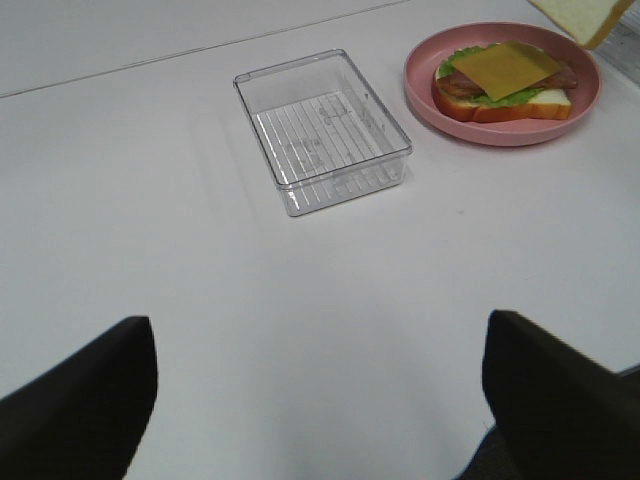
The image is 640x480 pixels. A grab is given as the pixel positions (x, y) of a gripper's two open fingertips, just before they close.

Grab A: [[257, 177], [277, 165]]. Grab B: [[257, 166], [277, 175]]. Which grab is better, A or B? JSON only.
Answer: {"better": "A", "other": "finger_hits_object"}

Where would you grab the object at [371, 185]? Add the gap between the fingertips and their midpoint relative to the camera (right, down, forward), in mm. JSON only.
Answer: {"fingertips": [[355, 133], [393, 106]], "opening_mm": 59, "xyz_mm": [60, -105, 525]}

